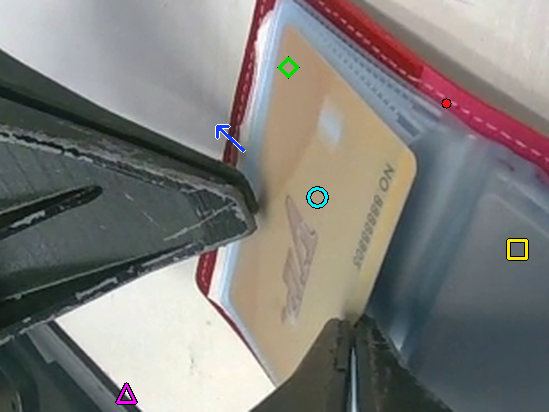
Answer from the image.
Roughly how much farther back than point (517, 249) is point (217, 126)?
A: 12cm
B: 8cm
B
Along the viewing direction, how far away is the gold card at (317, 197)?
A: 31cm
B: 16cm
B
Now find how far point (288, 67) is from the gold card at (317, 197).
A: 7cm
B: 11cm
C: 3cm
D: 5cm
C
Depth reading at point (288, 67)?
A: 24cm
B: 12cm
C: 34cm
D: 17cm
D
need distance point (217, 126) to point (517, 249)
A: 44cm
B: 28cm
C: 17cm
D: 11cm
D
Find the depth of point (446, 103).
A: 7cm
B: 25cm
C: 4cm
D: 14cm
D
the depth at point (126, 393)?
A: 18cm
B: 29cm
B
